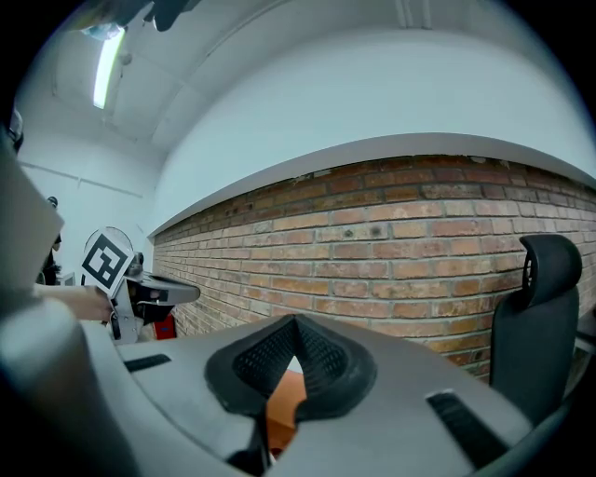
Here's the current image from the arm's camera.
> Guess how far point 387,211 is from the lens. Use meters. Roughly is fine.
About 0.38 m
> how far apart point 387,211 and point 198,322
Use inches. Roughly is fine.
About 47 in
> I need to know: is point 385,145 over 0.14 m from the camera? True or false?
True
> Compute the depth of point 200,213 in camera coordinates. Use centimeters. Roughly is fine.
About 89 cm
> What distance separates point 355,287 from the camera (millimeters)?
About 393 mm
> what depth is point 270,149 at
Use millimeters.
About 437 mm
